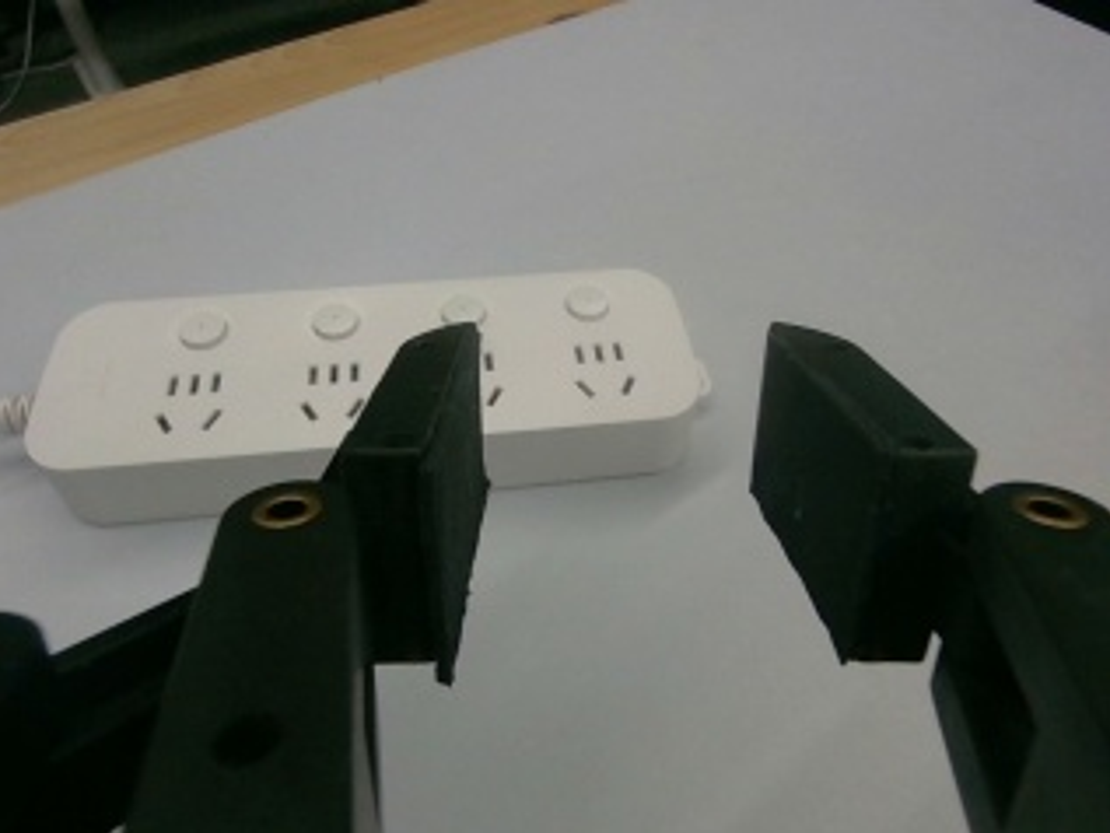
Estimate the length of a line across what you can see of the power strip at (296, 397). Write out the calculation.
Physical size ≈ 20.4 cm
Edges: (31, 420), (697, 364)
Size in the image = √((697 − 31)² + (420 − 364)²) = 668 px
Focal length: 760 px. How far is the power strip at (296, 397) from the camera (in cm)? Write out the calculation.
Depth = focal length × physical size ÷ size in the image = 760 × 20.4 ÷ 668 = 23.2 cm
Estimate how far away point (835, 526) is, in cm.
8.8
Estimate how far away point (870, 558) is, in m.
0.081
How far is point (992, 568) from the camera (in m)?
0.071
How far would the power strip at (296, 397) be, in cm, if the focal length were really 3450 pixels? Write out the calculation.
Depth = focal length × physical size ÷ size in the image = 3450 × 20.4 ÷ 668 = 105.4 cm
